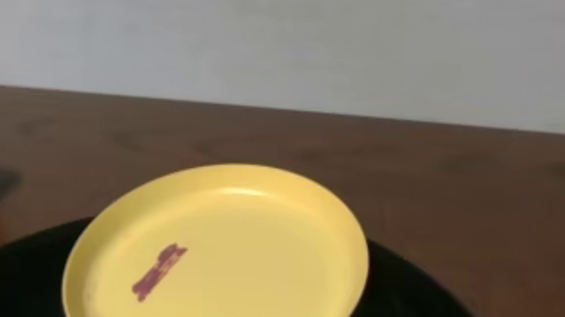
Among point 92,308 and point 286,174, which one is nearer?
point 92,308

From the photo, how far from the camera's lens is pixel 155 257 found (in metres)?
0.377

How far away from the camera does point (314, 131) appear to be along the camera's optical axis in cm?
59.5

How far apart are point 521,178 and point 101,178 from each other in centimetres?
36.9

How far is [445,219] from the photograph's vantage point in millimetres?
449

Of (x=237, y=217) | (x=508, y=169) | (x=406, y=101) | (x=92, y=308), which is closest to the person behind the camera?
(x=92, y=308)

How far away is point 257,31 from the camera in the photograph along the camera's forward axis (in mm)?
615

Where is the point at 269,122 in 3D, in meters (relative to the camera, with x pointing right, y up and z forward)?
(-0.013, 0.037, 0.615)

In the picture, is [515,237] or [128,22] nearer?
[515,237]

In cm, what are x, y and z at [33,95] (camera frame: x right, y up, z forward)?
(-29.7, 7.4, 69.4)

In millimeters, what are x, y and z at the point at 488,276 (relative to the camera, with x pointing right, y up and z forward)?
(138, -79, 386)

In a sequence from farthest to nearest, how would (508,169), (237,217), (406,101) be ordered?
(406,101) → (508,169) → (237,217)

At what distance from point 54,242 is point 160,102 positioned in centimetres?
29.9

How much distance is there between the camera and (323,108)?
2.080 feet

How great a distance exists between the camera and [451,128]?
23.56 inches

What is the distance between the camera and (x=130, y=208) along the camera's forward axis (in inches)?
15.58

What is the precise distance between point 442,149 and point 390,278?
221 mm

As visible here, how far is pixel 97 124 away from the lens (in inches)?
24.46

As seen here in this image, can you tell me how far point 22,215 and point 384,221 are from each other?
0.286 m

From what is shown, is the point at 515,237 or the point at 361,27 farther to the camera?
the point at 361,27

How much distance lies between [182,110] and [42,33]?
0.647ft

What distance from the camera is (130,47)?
0.662 meters

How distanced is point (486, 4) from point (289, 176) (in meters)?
0.277
